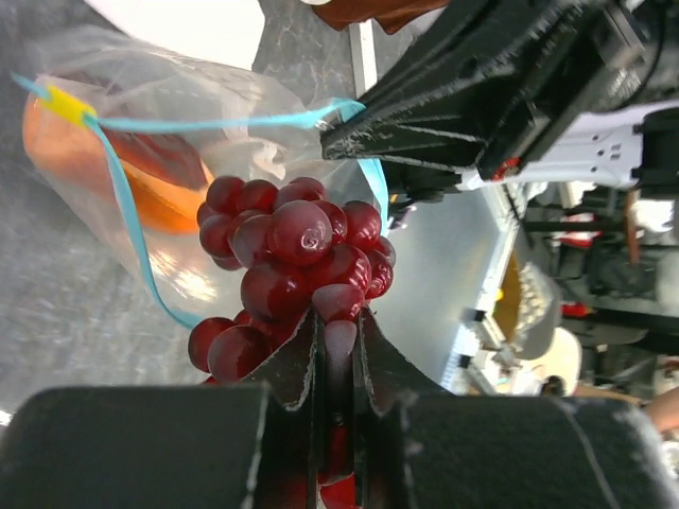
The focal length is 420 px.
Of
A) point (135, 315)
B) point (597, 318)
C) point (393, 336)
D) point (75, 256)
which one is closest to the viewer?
point (75, 256)

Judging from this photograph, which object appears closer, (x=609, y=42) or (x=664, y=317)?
(x=609, y=42)

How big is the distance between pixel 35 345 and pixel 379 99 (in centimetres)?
32.6

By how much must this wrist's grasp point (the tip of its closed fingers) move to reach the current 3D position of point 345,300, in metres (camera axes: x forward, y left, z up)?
(-0.021, -0.002, 0.005)

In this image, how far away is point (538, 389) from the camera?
1133mm

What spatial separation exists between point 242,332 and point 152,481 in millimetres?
112

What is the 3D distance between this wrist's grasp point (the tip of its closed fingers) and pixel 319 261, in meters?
0.019

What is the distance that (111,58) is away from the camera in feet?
1.146

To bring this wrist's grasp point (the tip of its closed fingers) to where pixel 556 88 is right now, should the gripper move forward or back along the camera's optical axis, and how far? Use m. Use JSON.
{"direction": "forward", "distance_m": 0.025}

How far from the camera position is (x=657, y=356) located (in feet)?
11.696

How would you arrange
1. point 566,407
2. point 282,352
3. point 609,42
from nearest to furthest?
point 566,407, point 282,352, point 609,42

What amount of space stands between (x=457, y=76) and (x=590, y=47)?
0.047 meters

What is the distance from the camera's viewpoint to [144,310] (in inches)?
15.26

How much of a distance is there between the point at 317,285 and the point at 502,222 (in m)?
0.995

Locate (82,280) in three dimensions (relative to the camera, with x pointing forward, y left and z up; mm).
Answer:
(347, 222, -20)

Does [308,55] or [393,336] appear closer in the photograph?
[308,55]

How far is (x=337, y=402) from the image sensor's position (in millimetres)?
100

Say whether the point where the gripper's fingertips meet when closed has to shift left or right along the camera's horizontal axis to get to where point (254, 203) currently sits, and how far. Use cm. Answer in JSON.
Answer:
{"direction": "left", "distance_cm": 3.6}

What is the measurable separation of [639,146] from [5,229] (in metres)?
0.580

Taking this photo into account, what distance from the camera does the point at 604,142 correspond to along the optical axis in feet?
1.452

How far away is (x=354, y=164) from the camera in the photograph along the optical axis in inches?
23.31

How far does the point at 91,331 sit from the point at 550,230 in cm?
373.1

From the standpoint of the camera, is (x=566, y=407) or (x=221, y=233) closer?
(x=566, y=407)

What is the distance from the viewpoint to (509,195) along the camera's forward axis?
1.085 m

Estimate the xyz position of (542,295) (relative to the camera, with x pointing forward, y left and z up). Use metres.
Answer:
(1.414, -0.673, -0.134)

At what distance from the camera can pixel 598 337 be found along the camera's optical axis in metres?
3.802

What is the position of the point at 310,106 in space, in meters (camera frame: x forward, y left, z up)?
(0.526, 0.045, 0.190)
